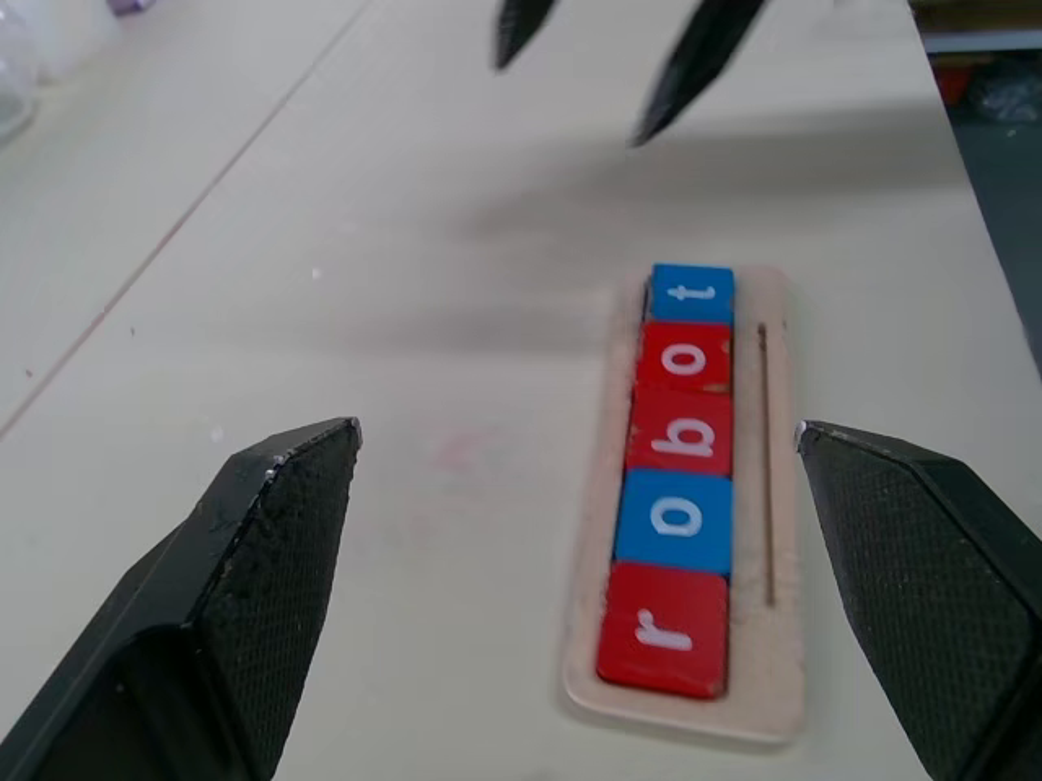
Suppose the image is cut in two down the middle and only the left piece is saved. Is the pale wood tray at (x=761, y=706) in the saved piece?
No.
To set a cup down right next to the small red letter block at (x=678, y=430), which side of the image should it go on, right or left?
Right.
